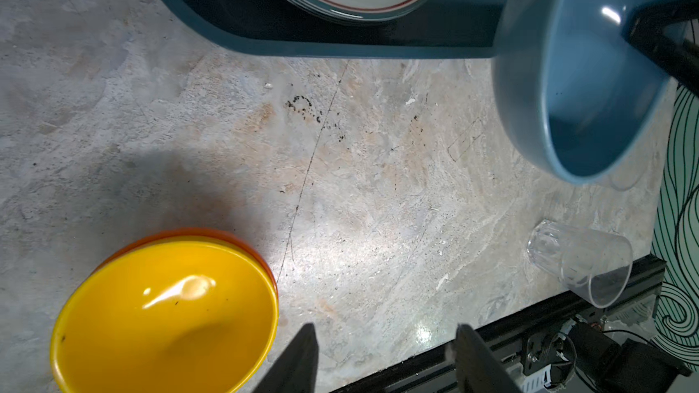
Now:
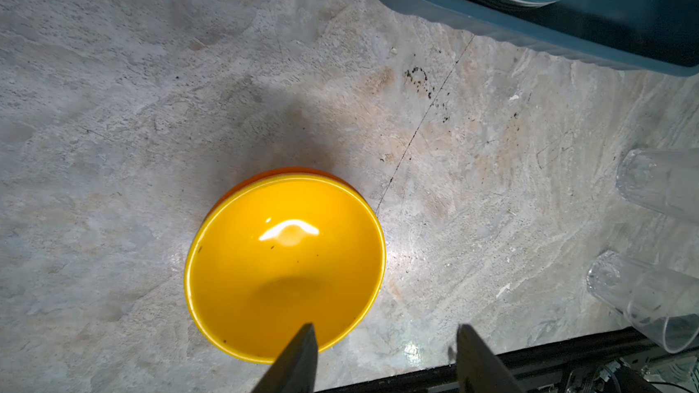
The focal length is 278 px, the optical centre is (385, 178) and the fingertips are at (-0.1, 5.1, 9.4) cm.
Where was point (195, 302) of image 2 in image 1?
[71, 388]
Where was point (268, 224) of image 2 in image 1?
[149, 293]
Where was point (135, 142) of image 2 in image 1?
[5, 235]
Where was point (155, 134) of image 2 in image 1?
[25, 223]
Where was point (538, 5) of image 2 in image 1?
[397, 17]
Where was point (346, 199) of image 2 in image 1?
[218, 253]
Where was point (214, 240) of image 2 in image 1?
[84, 321]
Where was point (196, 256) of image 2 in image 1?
[60, 344]
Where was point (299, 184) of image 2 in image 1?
[163, 250]
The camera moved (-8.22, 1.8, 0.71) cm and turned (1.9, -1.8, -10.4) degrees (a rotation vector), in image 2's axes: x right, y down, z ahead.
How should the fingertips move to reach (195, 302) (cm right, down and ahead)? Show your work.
In image 1: (71, 388)
Lens distortion: small
Without the rotation = (71, 388) rotated by (-1.9, 1.8, 10.4) degrees = (51, 336)
Shift in x = 51 - 195 = -144 px
Pixels from centre = 51 - 385 = -334 px
Depth = (focal length * move right - pixels from centre * move ahead) / shift = (278 * (-8.22) - (-334) * 0.71) / (-144) = (-2285.16 - (-237.14)) / (-144) = -2048.02 / (-144) = 14.2 cm
Right of the camera ~ -9.8 cm
Down from the camera ~ 6.0 cm
Offset = (right, down, depth) - fingertips = (-9.8, 6.0, 14.2) - (-0.1, 5.1, 9.4) = (-9.7, 0.9, 4.8) cm
Between the fingers? no
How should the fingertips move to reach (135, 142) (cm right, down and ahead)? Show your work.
In image 1: (5, 235)
Lens distortion: small
Without the rotation = (5, 235) rotated by (-1.9, 1.8, 10.4) degrees = (23, 176)
Shift in x = 23 - 135 = -112 px
Pixels from centre = 23 - 385 = -362 px
Depth = (focal length * move right - pixels from centre * move ahead) / shift = (278 * (-8.22) - (-362) * 0.71) / (-112) = (-2285.16 - (-257.02)) / (-112) = -2028.14 / (-112) = 18.1 cm
Right of the camera = (x - centre x) * depth / focal length = (135 - 385) * 18.1 / 278 = -16.3 cm
Down from the camera = (y - centre y) * depth / focal length = (142 - 178) * 18.1 / 278 = -2.3 cm
Offset = (right, down, depth) - fingertips = (-16.3, -2.3, 18.1) - (-0.1, 5.1, 9.4) = (-16.2, -7.4, 8.7) cm
Between the fingers? no
